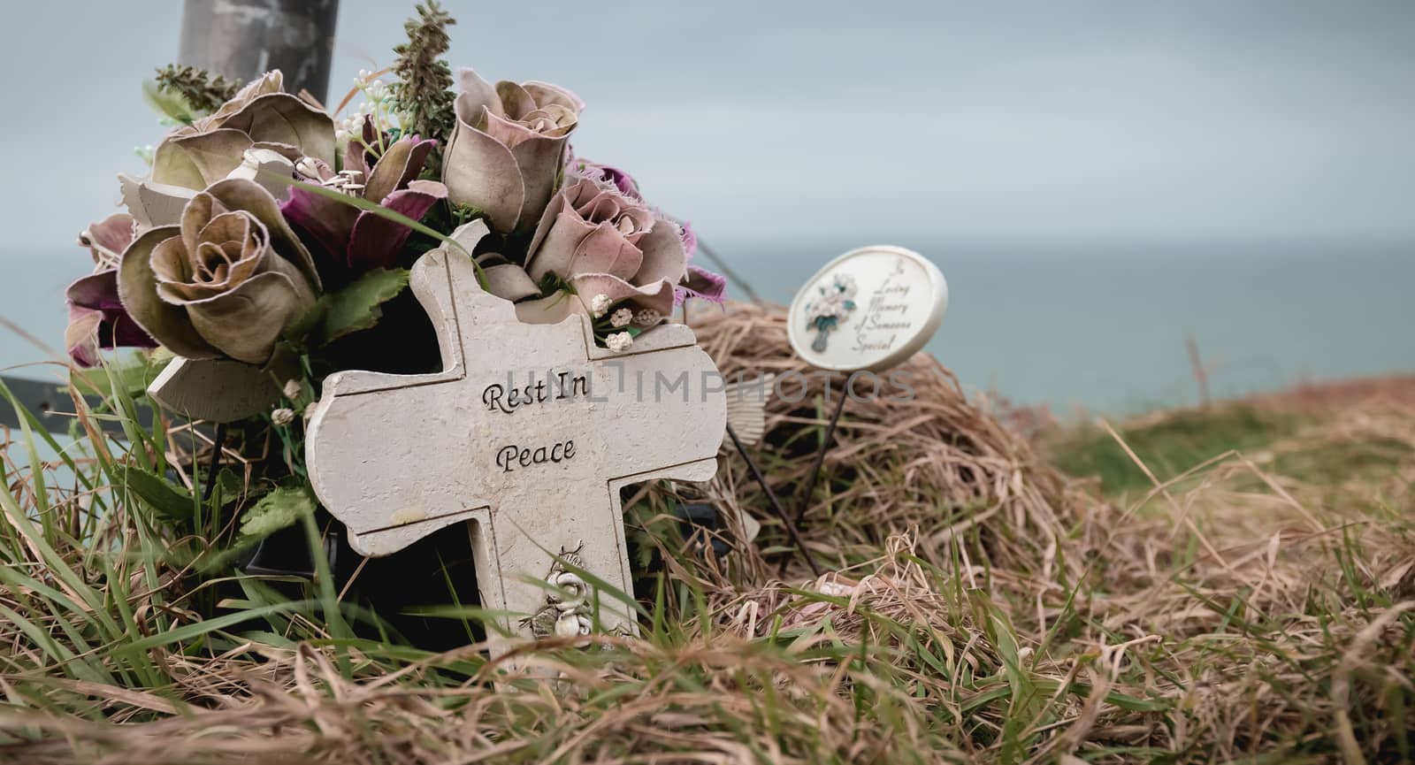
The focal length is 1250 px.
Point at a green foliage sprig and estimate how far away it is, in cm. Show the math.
Location: (197, 87)
Edges: (157, 77), (233, 96)
Size in pixels = sqrt((233 - 157)**2 + (96 - 77)**2) = 78 px
True size ~ 4.1 cm
Distance from the camera = focal length * true size / size in pixels = 1250 * 4.1 / 78 = 65.7 cm
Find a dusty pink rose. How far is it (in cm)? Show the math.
Location: (244, 133)
Edges: (153, 164), (322, 110)
Size in pixels = sqrt((322 - 153)**2 + (164 - 110)**2) = 177 px
True size ~ 8.2 cm
Distance from the camera = focal length * true size / size in pixels = 1250 * 8.2 / 177 = 57.9 cm
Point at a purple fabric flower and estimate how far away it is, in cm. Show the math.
Location: (370, 184)
Edges: (316, 240), (436, 141)
Size in pixels = sqrt((436 - 316)**2 + (240 - 141)**2) = 156 px
True size ~ 6.7 cm
Distance from the camera = focal length * true size / size in pixels = 1250 * 6.7 / 156 = 53.7 cm
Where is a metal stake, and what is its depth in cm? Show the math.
Location: (773, 502)
Edges: (728, 423), (818, 576)
Size in pixels = sqrt((818 - 728)**2 + (576 - 423)**2) = 178 px
True size ~ 9.8 cm
Distance from the camera = focal length * true size / size in pixels = 1250 * 9.8 / 178 = 68.8 cm
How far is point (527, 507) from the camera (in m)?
0.556
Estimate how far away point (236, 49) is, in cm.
80.4
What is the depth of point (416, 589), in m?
0.589
